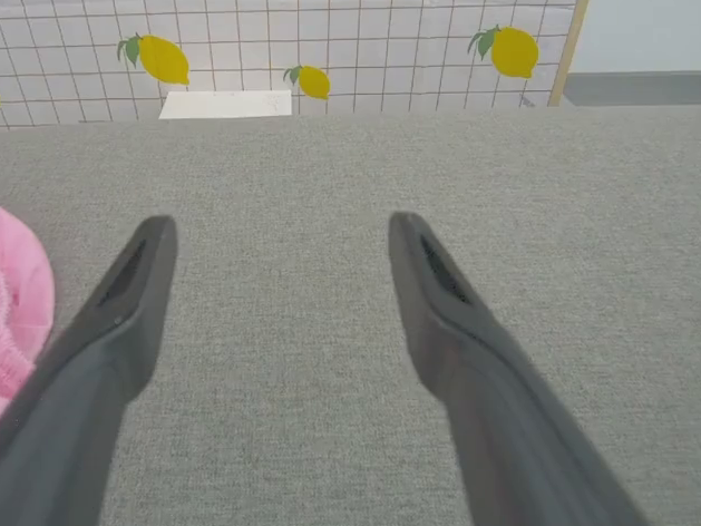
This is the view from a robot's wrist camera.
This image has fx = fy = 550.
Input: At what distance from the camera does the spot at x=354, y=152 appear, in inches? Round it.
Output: 14 in
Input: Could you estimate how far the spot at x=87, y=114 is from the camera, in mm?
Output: 817 mm
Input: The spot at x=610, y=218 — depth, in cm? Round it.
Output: 32 cm
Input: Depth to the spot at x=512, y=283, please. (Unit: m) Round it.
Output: 0.28 m
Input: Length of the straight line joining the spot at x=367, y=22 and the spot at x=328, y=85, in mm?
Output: 111 mm
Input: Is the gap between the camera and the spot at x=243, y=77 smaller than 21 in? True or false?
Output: false
